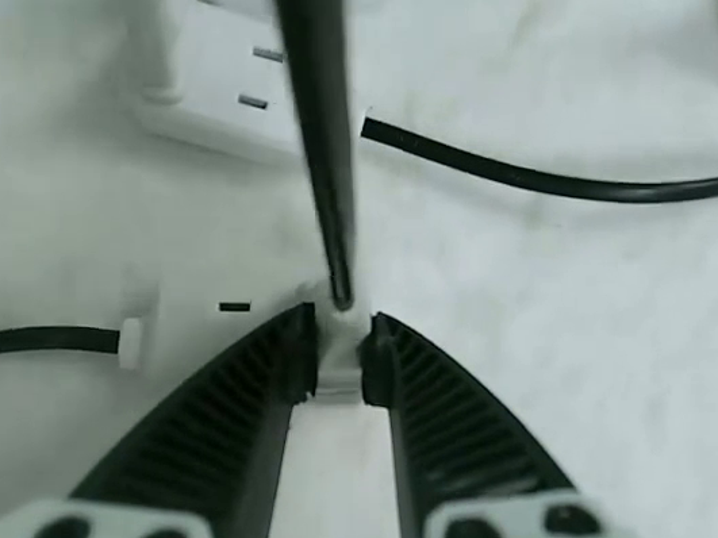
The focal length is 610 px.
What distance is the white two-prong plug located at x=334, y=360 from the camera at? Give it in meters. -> 0.134 m
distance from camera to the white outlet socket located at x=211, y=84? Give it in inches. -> 5.7 in
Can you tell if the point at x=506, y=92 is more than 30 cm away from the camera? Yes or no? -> no
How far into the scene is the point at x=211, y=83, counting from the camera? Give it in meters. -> 0.145 m
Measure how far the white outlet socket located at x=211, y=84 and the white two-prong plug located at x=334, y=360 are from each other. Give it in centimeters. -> 7.2 cm
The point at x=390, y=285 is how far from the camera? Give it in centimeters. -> 15.5 cm
